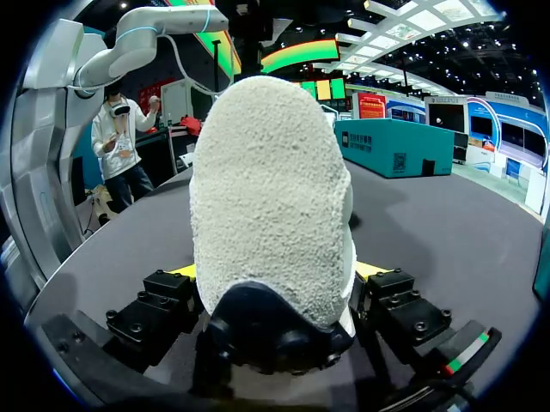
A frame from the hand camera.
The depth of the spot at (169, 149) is 176.3 centimetres.
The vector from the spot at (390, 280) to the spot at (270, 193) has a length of 6.6 centimetres.
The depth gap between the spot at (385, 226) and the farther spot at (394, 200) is 6.5 centimetres.
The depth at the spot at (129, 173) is 106.9 centimetres.
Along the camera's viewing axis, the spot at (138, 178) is 115.9 centimetres out.
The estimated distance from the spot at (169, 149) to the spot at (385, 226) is 215.2 centimetres.
